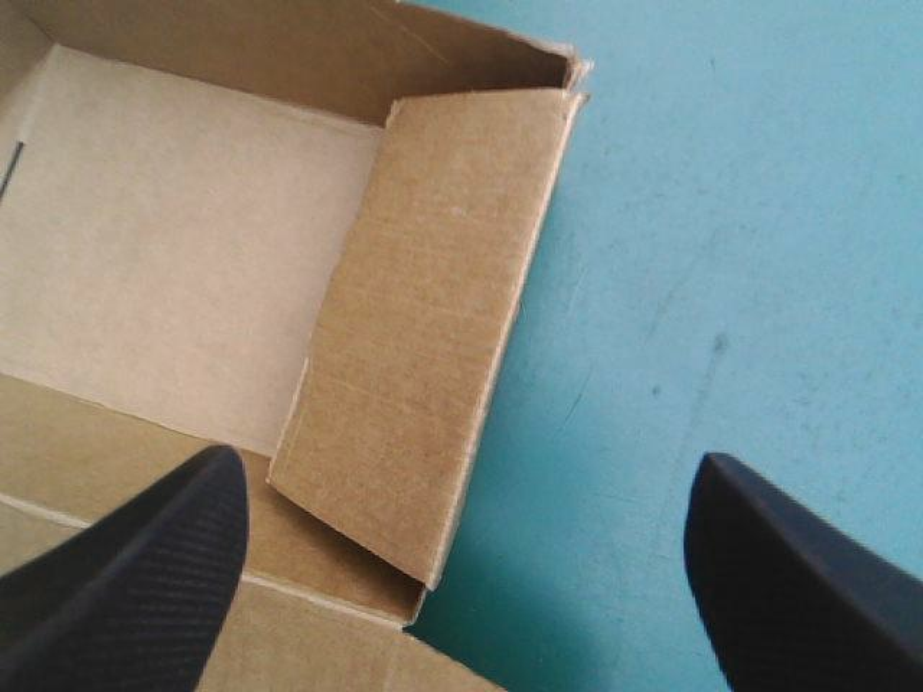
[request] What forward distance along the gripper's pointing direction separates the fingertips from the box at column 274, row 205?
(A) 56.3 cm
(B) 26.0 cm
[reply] B
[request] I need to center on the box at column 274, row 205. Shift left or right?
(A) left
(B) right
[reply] A
